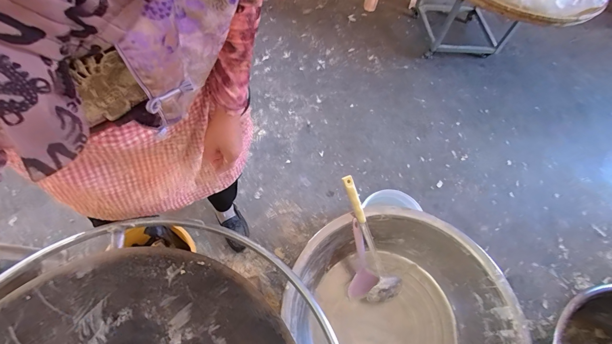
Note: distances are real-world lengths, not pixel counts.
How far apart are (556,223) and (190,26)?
146.0cm

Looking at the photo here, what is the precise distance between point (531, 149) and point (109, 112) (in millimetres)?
1588

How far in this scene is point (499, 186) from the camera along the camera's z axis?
1.274 m

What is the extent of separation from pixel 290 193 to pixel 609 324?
1.218 metres

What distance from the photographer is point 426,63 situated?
168.1cm

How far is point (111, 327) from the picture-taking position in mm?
470

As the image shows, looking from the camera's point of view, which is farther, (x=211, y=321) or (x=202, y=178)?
(x=202, y=178)

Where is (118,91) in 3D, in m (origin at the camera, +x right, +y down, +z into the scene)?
(-0.159, -0.068, 0.249)

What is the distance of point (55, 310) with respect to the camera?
0.474 metres

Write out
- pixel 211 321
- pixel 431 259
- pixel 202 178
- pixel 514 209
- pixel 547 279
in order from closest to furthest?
1. pixel 211 321
2. pixel 202 178
3. pixel 431 259
4. pixel 547 279
5. pixel 514 209

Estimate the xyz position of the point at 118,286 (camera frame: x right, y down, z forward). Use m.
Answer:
(-0.317, 0.193, 0.497)

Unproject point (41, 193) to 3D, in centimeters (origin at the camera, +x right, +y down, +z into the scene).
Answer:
(-102.0, 8.2, 113.2)

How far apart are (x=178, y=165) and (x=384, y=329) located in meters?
0.691

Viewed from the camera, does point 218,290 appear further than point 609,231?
No

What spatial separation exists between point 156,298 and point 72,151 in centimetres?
38.9

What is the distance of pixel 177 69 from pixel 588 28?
2.185m

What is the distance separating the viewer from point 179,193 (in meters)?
0.696

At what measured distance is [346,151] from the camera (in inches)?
52.90

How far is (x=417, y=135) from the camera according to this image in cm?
139.4

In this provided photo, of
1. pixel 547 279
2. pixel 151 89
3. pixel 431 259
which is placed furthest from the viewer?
pixel 547 279

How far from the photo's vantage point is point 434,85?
1.612 metres

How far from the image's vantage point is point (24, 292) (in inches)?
18.97

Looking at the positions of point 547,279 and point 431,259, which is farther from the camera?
point 547,279
